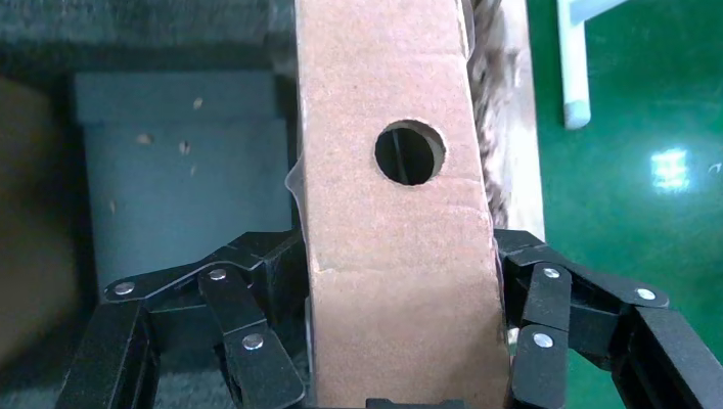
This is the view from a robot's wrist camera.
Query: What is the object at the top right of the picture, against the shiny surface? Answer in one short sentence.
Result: It is a white tube-like leg or pole with a pale end cap.
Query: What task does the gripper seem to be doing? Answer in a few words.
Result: Gripping a piece of cardboard
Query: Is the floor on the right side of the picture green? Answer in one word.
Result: Yes
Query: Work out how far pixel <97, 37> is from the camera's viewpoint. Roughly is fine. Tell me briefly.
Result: It's 281 mm away.
